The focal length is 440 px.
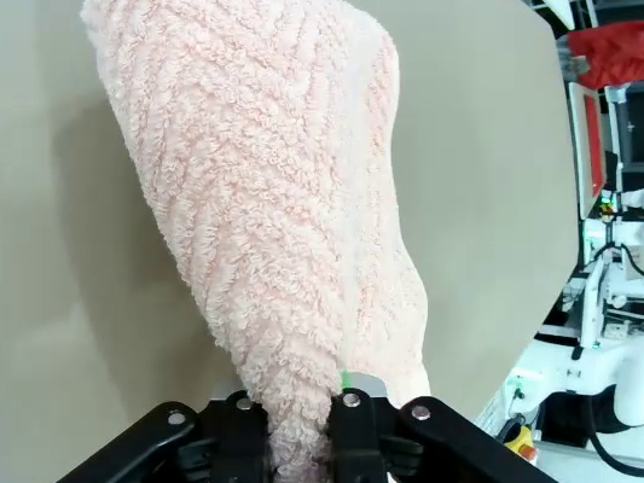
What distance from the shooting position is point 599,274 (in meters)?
2.032

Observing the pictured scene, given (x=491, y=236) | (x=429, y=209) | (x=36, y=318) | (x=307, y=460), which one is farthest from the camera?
(x=491, y=236)

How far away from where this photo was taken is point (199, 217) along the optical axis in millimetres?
109

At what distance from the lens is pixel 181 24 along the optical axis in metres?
0.100

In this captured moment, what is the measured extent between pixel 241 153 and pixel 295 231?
0.95 inches

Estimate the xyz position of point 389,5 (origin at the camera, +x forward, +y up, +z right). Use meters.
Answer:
(0.345, 0.207, 0.062)

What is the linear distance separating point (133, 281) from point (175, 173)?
0.351 ft

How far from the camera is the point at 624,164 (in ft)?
12.440

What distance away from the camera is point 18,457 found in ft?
0.483

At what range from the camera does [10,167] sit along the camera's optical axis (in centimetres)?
14.8

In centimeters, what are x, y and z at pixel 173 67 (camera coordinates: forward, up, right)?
(10.2, 4.5, -3.8)

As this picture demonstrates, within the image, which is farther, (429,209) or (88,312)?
(429,209)

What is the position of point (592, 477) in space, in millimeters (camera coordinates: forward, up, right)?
(2322, -1644, 1900)

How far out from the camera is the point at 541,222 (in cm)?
70.2

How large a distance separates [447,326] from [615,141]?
13.370 feet

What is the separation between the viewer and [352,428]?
0.330 feet

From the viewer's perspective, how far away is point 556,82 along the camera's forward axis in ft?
2.819

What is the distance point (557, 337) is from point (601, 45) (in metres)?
1.530

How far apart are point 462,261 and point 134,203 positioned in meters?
0.352

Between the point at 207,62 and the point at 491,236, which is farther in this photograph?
the point at 491,236

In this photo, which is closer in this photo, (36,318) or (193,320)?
(36,318)

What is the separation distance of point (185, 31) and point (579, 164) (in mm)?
1871

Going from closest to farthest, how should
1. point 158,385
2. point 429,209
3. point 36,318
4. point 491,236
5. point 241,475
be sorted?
point 241,475 < point 36,318 < point 158,385 < point 429,209 < point 491,236
